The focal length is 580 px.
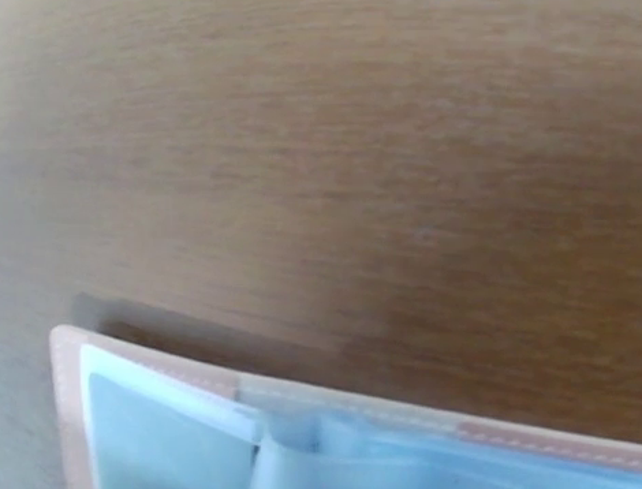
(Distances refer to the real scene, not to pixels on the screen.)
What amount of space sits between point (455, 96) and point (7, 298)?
5.65 inches

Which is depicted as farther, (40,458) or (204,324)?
(40,458)

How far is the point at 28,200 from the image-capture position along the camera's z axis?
152 mm

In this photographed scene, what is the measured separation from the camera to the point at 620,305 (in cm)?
8.1

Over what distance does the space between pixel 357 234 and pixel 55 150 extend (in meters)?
0.094

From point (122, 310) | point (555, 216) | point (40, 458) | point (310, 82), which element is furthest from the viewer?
point (40, 458)

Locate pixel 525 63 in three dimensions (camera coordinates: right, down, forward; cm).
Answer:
(3.3, -3.0, 8.8)

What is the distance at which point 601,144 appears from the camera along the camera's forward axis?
0.083m

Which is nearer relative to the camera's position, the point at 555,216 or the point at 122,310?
the point at 555,216

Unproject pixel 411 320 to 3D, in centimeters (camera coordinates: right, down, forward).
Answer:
(1.5, 1.3, 9.8)

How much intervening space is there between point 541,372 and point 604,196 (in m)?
0.030

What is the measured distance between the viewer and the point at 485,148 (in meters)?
0.092

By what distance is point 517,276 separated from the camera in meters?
0.090

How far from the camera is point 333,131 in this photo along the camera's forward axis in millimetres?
105

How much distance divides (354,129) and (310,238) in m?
0.022

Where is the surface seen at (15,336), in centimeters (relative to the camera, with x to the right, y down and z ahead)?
(-9.5, 2.8, 15.8)

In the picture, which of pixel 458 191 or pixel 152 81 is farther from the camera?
pixel 152 81

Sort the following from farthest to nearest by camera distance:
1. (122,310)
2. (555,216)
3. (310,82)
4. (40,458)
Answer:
1. (40,458)
2. (122,310)
3. (310,82)
4. (555,216)

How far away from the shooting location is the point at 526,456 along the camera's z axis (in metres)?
0.087

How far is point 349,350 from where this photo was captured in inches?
4.11

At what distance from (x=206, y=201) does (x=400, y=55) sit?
0.163 ft

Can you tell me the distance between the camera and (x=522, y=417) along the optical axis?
89 mm

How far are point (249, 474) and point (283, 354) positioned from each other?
0.084 feet
